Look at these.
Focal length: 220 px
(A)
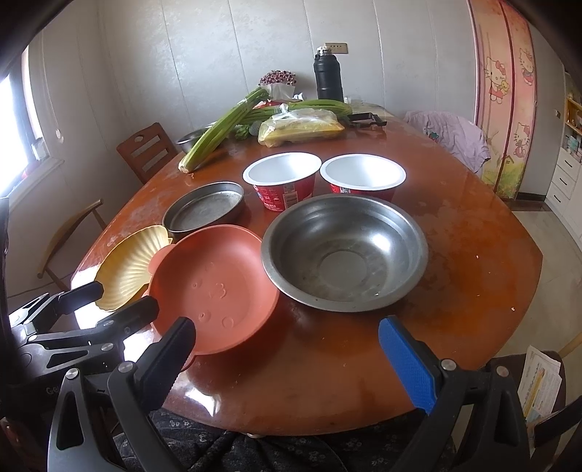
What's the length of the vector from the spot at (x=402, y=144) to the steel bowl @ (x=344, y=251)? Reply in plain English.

Straight-line distance, the spot at (x=402, y=144) to the steel bowl @ (x=344, y=251): 0.415 meters.

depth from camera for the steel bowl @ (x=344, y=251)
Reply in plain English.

Along the camera's viewing axis, the steel bowl @ (x=344, y=251) is 0.233 meters out.

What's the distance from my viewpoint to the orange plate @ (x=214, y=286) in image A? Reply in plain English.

Along the camera's viewing axis, the orange plate @ (x=214, y=286) in image A is 0.220 meters out.

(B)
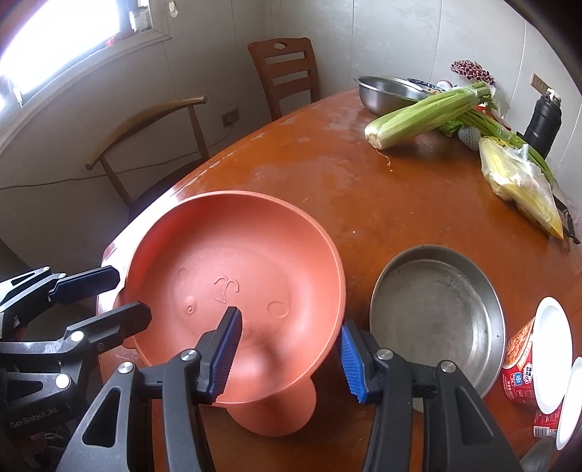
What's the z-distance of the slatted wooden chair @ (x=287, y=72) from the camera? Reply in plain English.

As far as I can tell, the slatted wooden chair @ (x=287, y=72) is 0.770 meters from the camera.

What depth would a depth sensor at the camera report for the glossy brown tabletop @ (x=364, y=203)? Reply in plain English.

Along the camera's viewing axis, the glossy brown tabletop @ (x=364, y=203) is 0.220 meters out.

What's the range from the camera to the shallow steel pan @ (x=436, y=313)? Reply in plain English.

Along the camera's viewing axis, the shallow steel pan @ (x=436, y=313) is 0.150 meters out.

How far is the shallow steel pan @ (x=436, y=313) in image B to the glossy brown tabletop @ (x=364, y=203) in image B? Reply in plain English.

The distance separating the shallow steel pan @ (x=436, y=313) in image B and the glossy brown tabletop @ (x=364, y=203) in image B is roughly 0.130 meters.

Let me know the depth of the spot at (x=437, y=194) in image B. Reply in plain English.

The spot at (x=437, y=194) in image B sits 0.228 meters from the camera.

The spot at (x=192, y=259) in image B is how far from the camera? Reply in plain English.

From the lens, the spot at (x=192, y=259) in image B is about 0.158 meters away.

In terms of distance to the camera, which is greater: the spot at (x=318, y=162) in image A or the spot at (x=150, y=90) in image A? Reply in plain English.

Between the spot at (x=150, y=90) in image A and the spot at (x=318, y=162) in image A, the one that lies farther from the camera is the spot at (x=150, y=90) in image A.

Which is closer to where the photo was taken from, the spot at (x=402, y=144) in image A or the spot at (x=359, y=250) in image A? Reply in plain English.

For the spot at (x=402, y=144) in image A versus the spot at (x=359, y=250) in image A, closer to the camera is the spot at (x=359, y=250) in image A.

